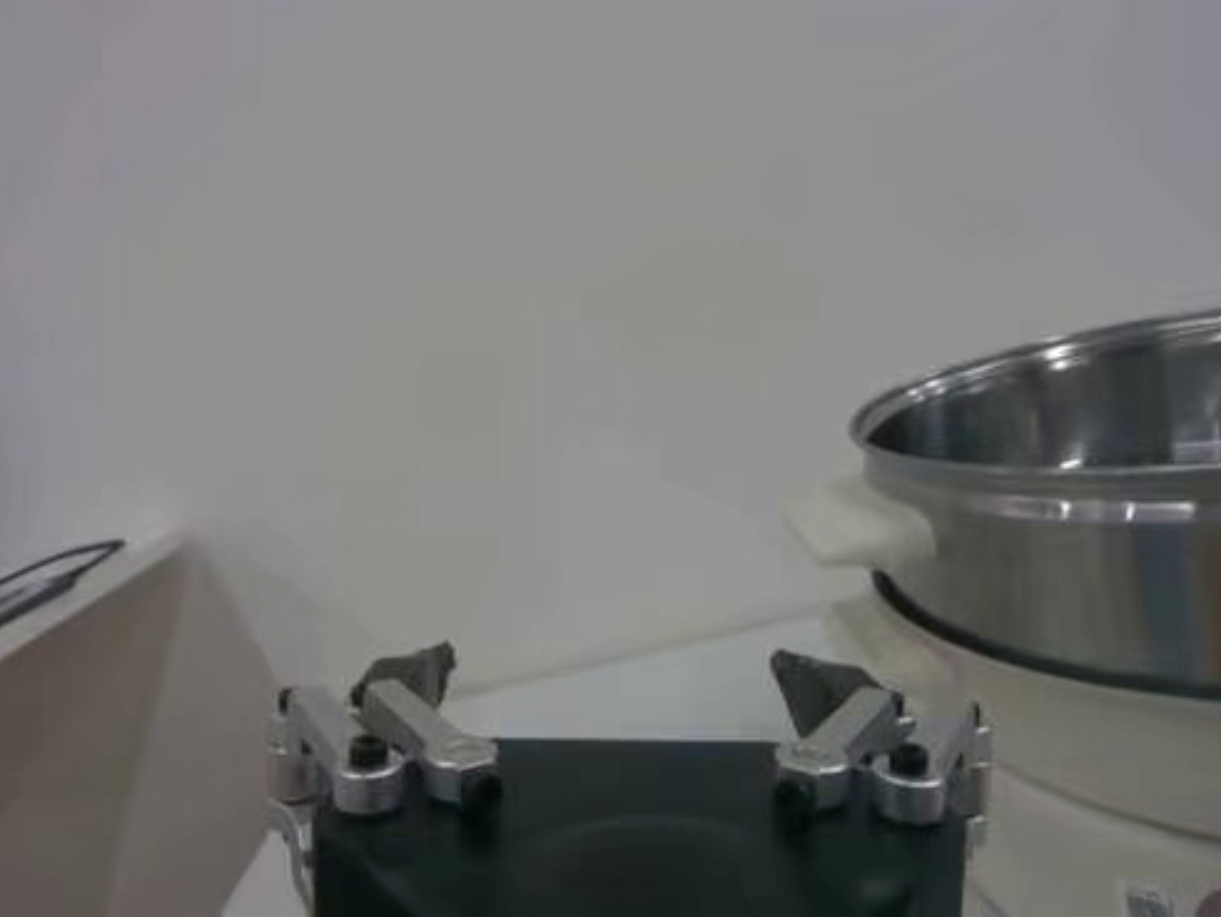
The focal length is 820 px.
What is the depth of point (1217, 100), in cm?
60.9
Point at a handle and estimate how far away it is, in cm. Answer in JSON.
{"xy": [860, 529], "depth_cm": 33.2}
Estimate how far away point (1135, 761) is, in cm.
27.9
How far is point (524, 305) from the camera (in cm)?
65.4
